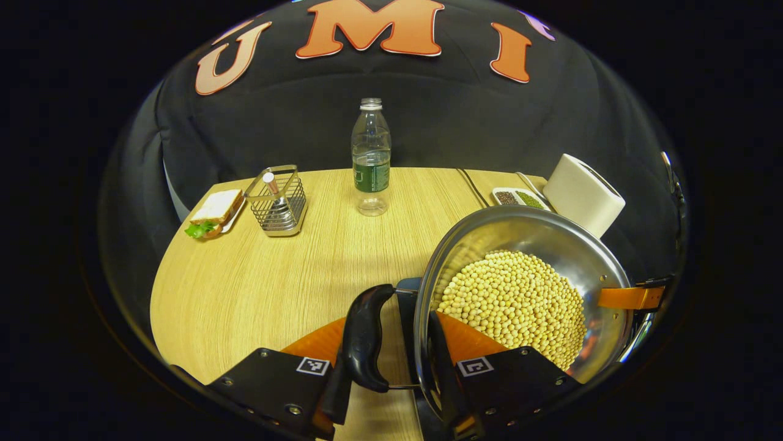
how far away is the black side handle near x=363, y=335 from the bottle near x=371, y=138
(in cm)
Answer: 27.4 centimeters
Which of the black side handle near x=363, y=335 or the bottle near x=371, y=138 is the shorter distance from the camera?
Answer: the black side handle
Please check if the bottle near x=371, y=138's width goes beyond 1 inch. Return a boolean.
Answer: true
